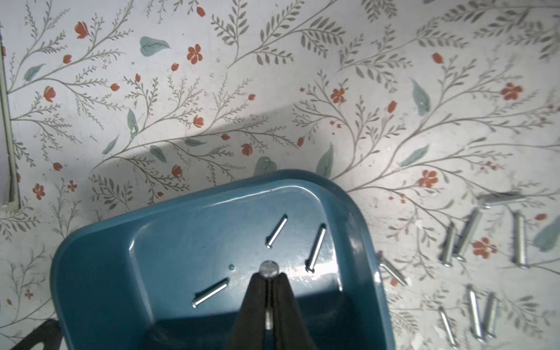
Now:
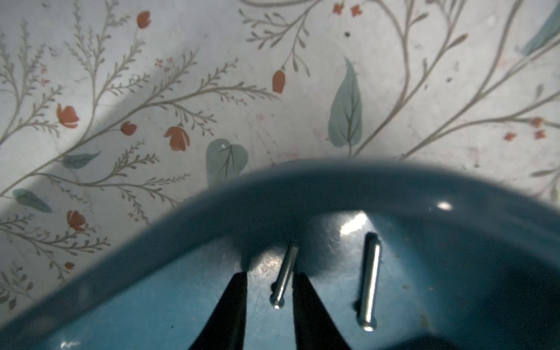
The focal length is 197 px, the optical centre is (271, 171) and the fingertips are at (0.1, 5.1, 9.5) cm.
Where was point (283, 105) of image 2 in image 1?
[299, 152]
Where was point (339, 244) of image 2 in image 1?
[306, 223]
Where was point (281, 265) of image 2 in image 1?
[275, 227]
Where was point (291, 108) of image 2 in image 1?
[302, 154]
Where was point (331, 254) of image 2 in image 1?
[300, 228]
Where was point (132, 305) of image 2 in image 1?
[187, 227]
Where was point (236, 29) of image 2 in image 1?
[289, 115]
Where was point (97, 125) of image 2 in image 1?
[211, 130]
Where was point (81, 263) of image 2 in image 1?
[168, 194]
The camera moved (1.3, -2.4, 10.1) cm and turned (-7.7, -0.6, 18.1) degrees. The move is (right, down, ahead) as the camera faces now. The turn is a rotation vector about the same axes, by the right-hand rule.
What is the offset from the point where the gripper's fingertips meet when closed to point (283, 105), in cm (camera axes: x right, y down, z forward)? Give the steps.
Match in image 1: (299, 152)
Lens distortion: small, but non-square pixels can throw off triangulation
Depth ≈ 8.7 cm
Right of the camera ≈ 0.5 cm
Down from the camera ≈ -2.7 cm
Offset = (right, down, depth) − fingertips = (0.5, -2.7, 8.7) − (0.1, 5.1, 9.5) = (0.4, -7.8, -0.8) cm
Is that point where the fingertips would close? no
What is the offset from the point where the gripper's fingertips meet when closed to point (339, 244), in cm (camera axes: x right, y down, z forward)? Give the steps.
Match in image 1: (306, 223)
Lens distortion: small
With the camera's turn undone = (306, 223) rotated by (7.7, 0.6, -18.1) degrees = (317, 183)
Disparity in y = 183 − 244 = -61 px
Pixels from centre = 183 − 171 = 12 px
Depth = (focal length × move down − pixels from centre × move ahead) / disparity = (197 × (-2.4) − 12 × 10.1) / (-61) = (-472.8 − 121.2) / (-61) = -594 / (-61) = 9.7 cm
Right of the camera ≈ 3.4 cm
Down from the camera ≈ 3.4 cm
Offset = (right, down, depth) − fingertips = (3.4, 3.4, 9.7) − (0.1, 5.1, 9.5) = (3.3, -1.7, 0.2) cm
Is that point where the fingertips would close? maybe
